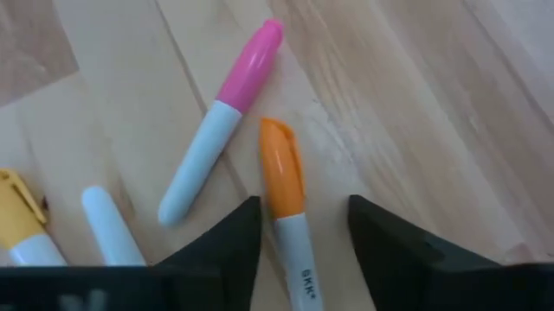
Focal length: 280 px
If the photo were flipped upside down, which of the pink-capped marker seen at (220, 121) or the orange-capped marker seen at (286, 194) would end up nearer the bottom edge?
Answer:
the pink-capped marker
If y increases upward from the bottom of the image, is the y of the pink-capped marker seen at (220, 121) minus the y of the orange-capped marker seen at (286, 194) negative or positive?
Answer:
positive
